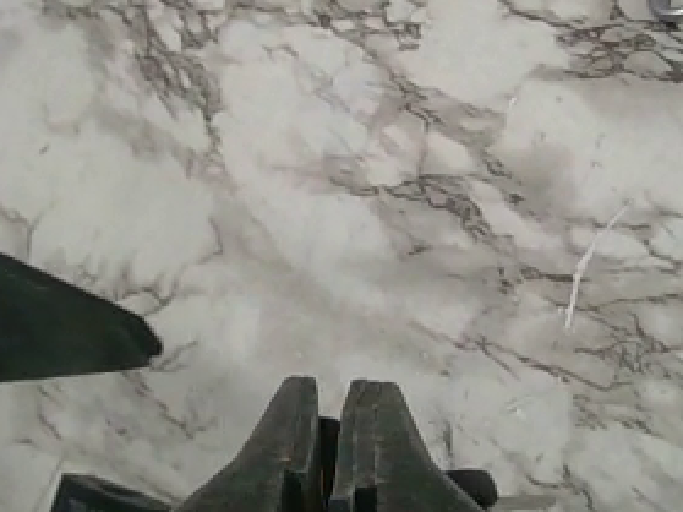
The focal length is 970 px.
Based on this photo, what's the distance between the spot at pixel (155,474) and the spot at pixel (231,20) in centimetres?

18.7 cm

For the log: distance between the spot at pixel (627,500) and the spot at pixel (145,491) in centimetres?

17.1 cm

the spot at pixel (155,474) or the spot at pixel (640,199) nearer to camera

the spot at pixel (640,199)

